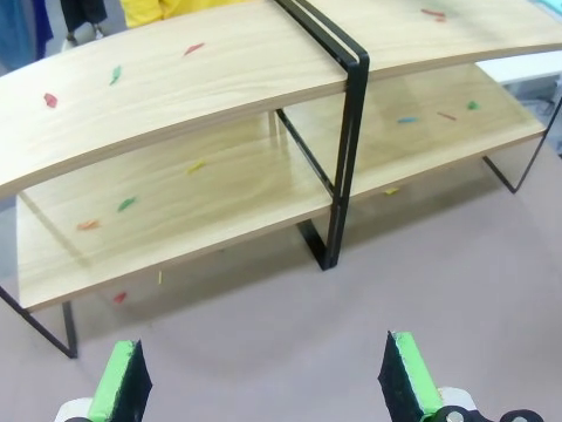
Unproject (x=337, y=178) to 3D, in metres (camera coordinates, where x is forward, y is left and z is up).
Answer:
(0.475, -0.064, 0.036)

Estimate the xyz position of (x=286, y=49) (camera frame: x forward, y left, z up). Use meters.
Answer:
(0.399, -0.007, 0.159)

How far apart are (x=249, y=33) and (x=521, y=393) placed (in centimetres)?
59.5

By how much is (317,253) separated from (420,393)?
550 mm

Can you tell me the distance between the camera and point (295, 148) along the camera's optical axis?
1.878ft

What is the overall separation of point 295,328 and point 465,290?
0.27 meters

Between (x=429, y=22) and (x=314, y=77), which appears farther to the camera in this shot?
(x=429, y=22)

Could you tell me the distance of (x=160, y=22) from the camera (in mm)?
444

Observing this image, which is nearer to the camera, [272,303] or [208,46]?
[208,46]

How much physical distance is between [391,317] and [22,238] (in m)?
0.52

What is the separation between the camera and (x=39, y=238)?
0.48 meters

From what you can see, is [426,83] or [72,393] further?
[426,83]

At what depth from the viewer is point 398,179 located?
0.54m

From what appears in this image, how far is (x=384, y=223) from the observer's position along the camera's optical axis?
2.261 feet

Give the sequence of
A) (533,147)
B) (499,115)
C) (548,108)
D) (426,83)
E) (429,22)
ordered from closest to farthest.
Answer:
(429,22), (499,115), (426,83), (533,147), (548,108)

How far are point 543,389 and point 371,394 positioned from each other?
0.28 m

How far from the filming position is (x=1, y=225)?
1.80 meters

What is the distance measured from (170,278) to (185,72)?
1.153ft

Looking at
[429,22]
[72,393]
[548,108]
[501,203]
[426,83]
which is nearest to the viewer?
[429,22]

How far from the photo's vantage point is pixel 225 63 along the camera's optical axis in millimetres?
386

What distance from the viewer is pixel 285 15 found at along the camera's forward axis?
1.462ft

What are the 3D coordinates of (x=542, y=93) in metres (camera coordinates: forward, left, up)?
(1.556, -1.137, 0.520)

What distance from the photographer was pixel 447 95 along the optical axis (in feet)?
2.13
